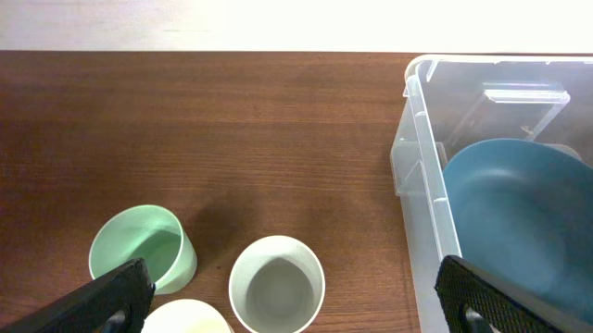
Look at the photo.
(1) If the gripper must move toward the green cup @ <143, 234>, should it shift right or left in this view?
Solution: left
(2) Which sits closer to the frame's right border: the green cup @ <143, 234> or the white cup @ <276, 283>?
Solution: the white cup
